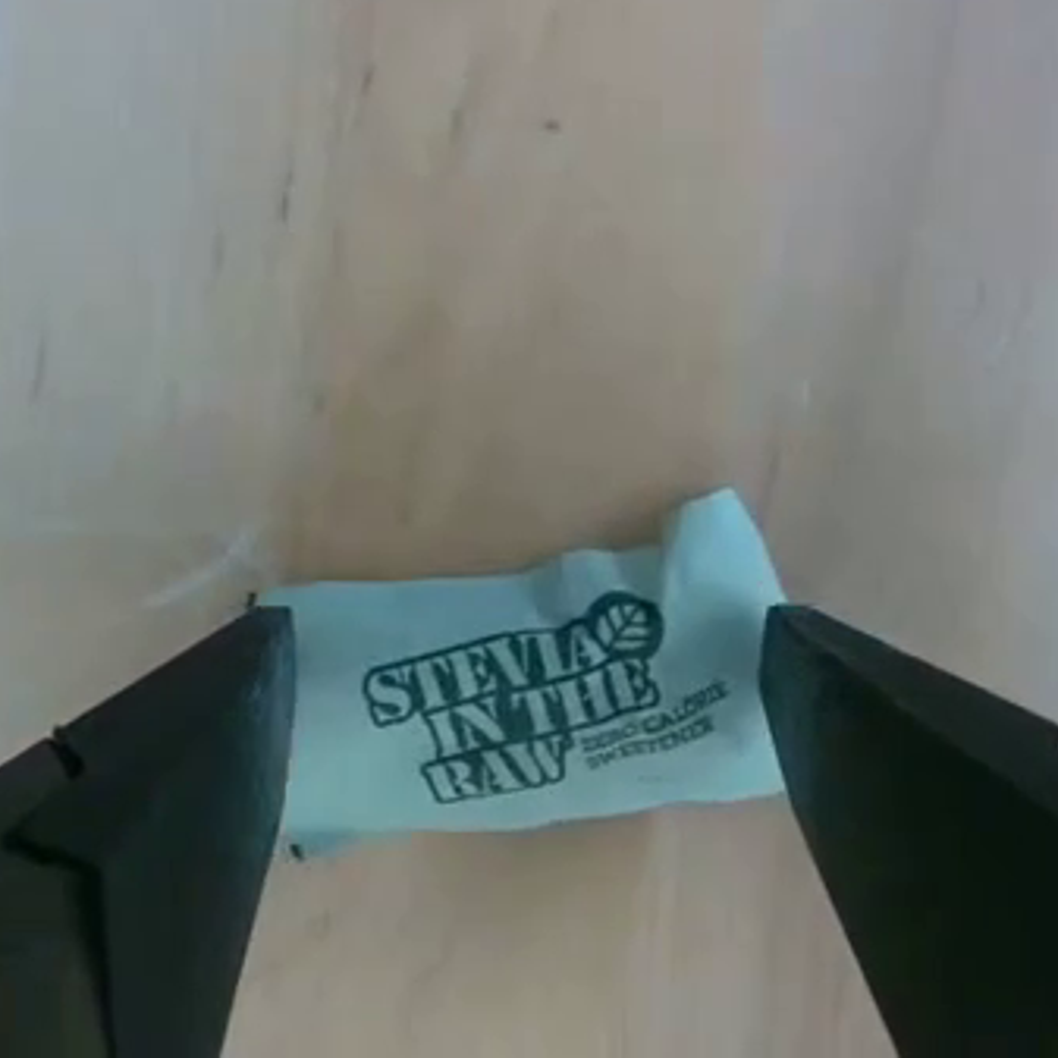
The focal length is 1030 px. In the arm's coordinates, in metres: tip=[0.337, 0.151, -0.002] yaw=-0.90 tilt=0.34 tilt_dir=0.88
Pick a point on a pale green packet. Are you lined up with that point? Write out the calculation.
Pale green packet: pixel (529, 698)
Going straight down, the gripper lands at: (553, 658)
Error right in the image ≈ -0.002 m
Error up in the image ≈ -0.005 m
Image right, in the arm's axes = (cos(yaw), sin(yaw)) = (cos(-0.90), sin(-0.90)) = (0.622, -0.783)
Image up, in the arm's axes = (-sin(yaw), cos(yaw)) = (0.783, 0.622)
Move = error right × image right + error up × image up = -0.002 × (0.622, -0.783) + (-0.005) × (0.783, 0.622) = (-0.005, -0.002) m
New position = tip + move = (0.337, 0.151) + (-0.005, -0.002) = (0.332, 0.149) m
Length of the move = √((-0.005)² + (-0.002)²) = 0.005 m
Lined up (within 0.02 m)? 0.005 < 0.02, so yes
